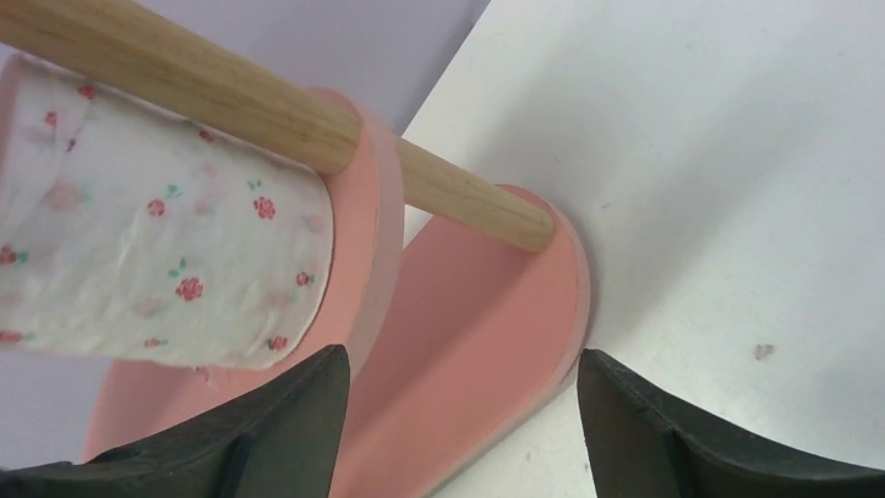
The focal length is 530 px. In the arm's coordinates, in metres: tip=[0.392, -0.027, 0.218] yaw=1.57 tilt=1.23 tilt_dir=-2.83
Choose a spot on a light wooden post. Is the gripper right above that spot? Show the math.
Light wooden post: at (103, 37)
Spot straight below the gripper: (708, 391)
Offset right in the picture ~ -0.082 m
Offset up in the picture ~ 0.100 m
Picture right, in the arm's axes = (cos(yaw), sin(yaw)) = (cos(1.57), sin(1.57)) = (0.001, 1.000)
Picture up, in the arm's axes = (-sin(yaw), cos(yaw)) = (-1.000, 0.001)
Move = offset right * picture right + offset up * picture up = -0.082 * (0.001, 1.000) + 0.100 * (-1.000, 0.001) = (-0.100, -0.082) m
Goal = tip + move = (0.392, -0.027) + (-0.100, -0.082) = (0.292, -0.109) m
Length of the move = sqrt((-0.100)**2 + (-0.082)**2) = 0.129 m
Lined up (within 0.02 m)? 0.129 >= 0.02, so no
